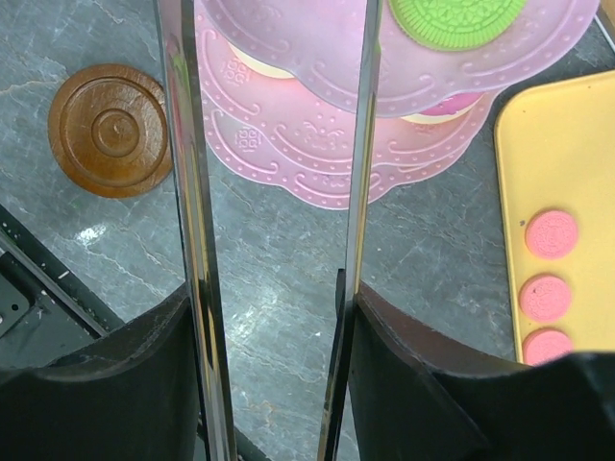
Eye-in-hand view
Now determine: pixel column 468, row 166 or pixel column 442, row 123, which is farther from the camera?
pixel column 468, row 166
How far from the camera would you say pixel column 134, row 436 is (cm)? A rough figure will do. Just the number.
7
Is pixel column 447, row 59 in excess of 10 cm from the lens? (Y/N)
Y
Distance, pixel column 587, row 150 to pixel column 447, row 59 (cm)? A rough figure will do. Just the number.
29
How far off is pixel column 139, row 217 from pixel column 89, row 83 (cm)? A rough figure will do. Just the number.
12
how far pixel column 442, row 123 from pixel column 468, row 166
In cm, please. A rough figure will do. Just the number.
14
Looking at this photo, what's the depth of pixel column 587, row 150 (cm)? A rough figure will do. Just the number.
37
